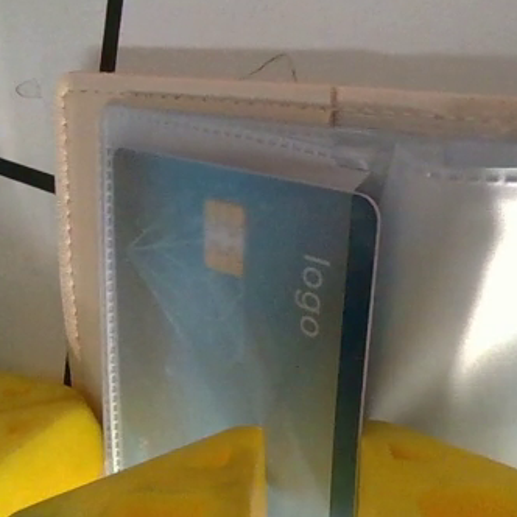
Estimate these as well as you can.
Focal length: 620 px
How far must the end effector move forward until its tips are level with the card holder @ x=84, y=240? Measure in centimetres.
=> 4.1 cm
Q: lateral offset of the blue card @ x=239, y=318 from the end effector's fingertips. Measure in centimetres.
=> 1.1 cm left
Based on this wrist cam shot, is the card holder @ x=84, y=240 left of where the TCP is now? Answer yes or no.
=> yes
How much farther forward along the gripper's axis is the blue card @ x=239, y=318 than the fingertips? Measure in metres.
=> 0.016 m
